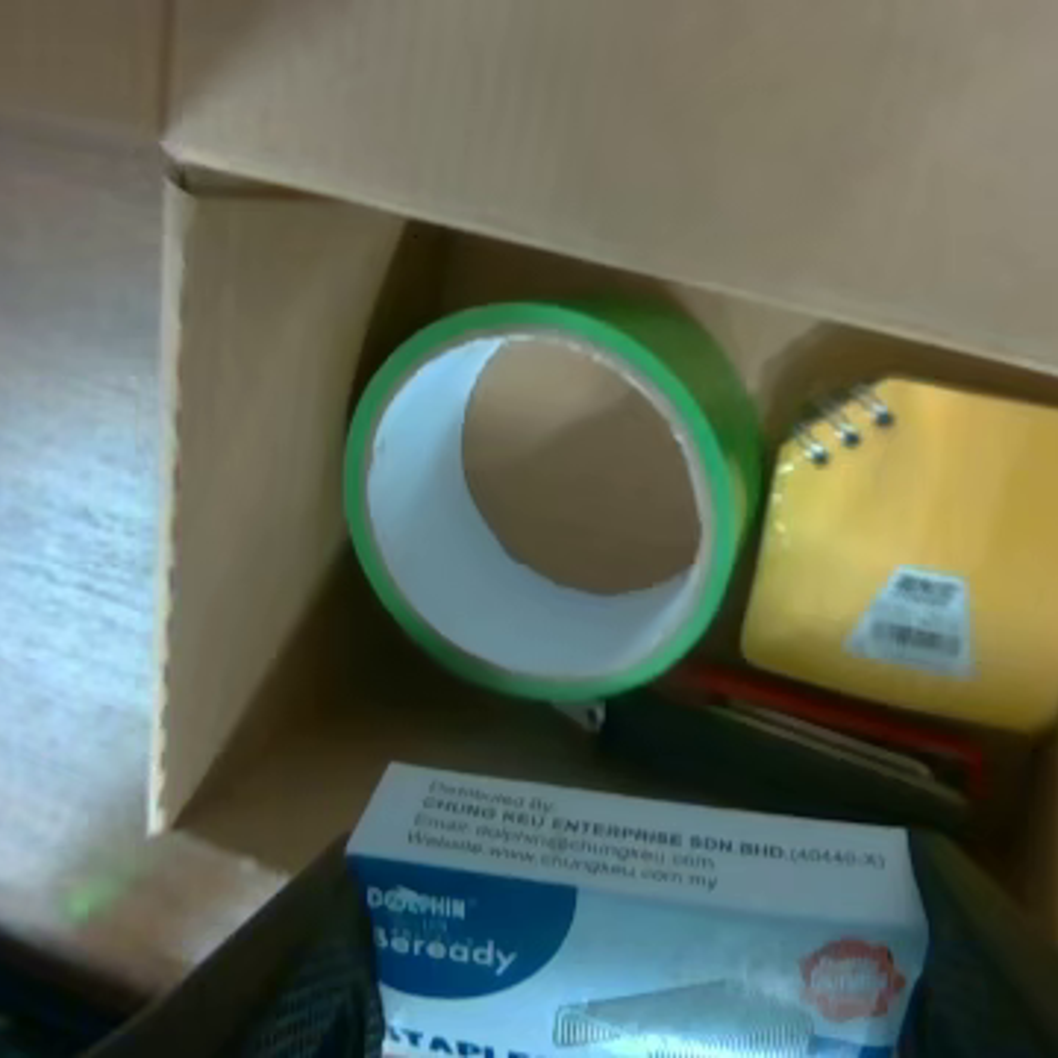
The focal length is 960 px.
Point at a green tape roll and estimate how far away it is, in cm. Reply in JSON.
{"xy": [545, 642], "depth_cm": 23.5}
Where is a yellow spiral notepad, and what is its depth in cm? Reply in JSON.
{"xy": [950, 489], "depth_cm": 21.8}
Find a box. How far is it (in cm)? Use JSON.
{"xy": [589, 915], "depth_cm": 8.2}
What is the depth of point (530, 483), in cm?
25.2
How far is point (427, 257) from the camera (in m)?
0.227
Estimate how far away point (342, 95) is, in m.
0.138
